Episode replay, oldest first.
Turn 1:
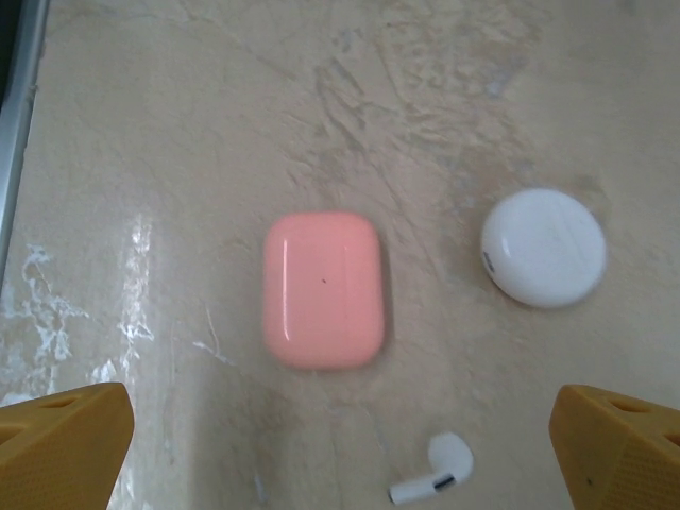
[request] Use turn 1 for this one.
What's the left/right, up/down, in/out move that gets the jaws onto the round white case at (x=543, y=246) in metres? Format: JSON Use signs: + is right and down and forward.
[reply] {"right_m": 0.079, "down_m": -0.001, "forward_m": 0.079}
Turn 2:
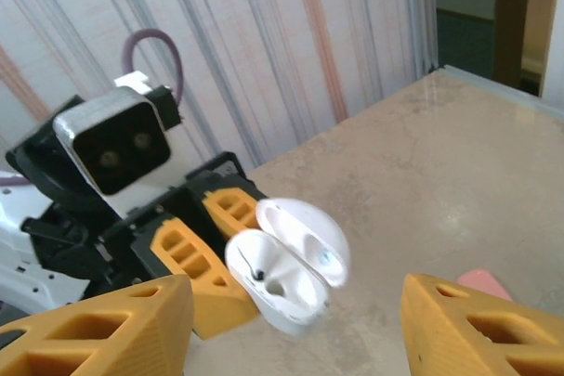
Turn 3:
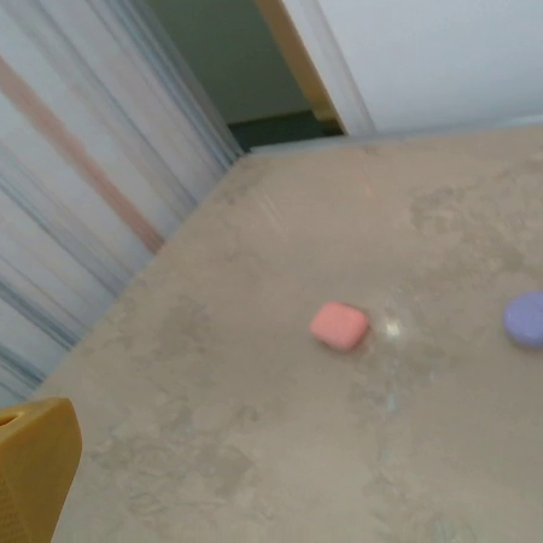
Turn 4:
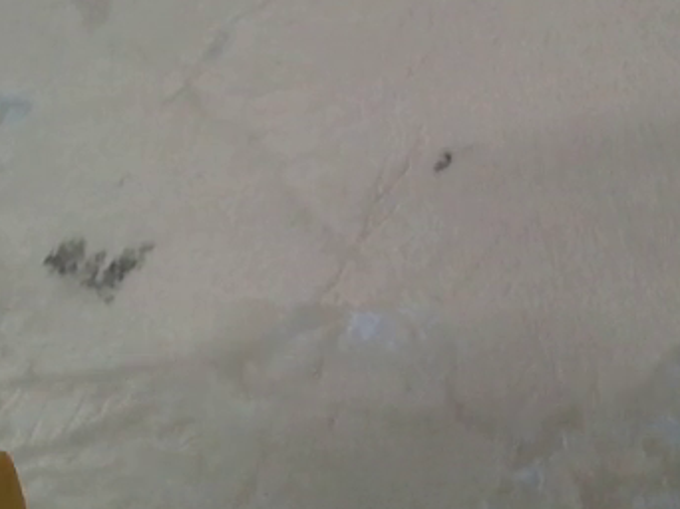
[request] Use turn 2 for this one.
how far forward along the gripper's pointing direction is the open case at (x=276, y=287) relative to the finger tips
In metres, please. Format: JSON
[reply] {"value_m": 0.037}
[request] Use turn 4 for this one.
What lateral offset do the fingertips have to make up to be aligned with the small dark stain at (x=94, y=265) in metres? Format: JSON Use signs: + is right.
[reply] {"right_m": -0.088}
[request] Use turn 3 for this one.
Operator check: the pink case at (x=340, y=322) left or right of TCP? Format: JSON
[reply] {"value": "right"}
